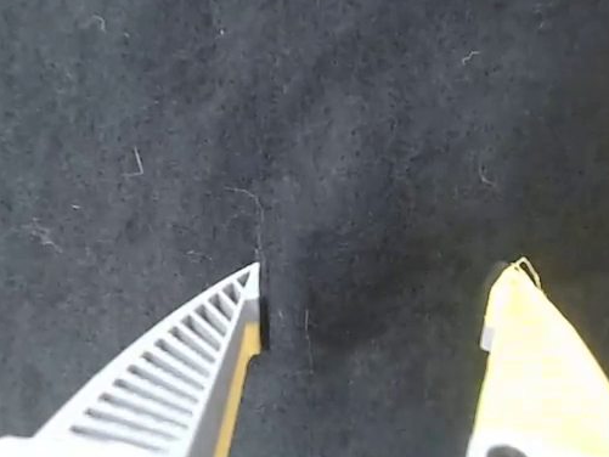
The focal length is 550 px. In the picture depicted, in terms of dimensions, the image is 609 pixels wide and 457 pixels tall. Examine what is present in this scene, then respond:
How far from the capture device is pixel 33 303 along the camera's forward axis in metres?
0.163

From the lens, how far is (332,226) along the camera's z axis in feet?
0.468

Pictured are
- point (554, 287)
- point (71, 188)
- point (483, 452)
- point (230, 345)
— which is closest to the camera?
point (483, 452)

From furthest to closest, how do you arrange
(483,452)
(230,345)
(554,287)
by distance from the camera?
1. (554,287)
2. (230,345)
3. (483,452)

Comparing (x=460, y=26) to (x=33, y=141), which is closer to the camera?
(x=460, y=26)

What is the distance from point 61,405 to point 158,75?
0.324 feet

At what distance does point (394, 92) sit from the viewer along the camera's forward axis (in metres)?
0.138

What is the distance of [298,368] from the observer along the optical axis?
146 millimetres

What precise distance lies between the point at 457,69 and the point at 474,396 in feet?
0.264

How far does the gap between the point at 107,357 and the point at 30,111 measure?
0.075m

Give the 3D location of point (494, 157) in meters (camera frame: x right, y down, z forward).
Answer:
(0.046, -0.017, 0.133)

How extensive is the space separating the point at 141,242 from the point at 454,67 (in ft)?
0.314

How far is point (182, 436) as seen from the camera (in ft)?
0.275

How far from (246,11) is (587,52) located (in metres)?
0.086

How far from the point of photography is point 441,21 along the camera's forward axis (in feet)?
0.441

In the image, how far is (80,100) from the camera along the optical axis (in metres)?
0.157

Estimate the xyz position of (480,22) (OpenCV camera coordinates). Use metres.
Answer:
(0.043, -0.050, 0.132)

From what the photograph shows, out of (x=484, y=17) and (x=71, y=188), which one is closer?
(x=484, y=17)

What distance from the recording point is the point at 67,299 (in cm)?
16.1

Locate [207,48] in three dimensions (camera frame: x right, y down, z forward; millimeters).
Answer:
(-27, -49, 148)

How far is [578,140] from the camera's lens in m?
0.129

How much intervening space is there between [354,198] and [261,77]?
4.1 cm
